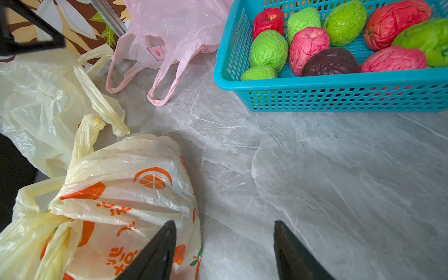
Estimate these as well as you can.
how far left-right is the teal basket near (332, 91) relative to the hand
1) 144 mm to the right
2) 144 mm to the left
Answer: 1
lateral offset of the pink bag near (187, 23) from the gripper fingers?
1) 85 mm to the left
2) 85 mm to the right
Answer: 1
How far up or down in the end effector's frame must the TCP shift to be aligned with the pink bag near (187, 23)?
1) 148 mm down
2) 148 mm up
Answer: 2
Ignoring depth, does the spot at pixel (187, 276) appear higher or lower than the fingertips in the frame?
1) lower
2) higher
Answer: 1
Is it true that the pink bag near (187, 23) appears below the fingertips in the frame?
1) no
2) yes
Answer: 1
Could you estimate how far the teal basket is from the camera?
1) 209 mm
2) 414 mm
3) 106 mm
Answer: 1
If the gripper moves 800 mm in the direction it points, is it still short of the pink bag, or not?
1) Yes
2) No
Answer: 2
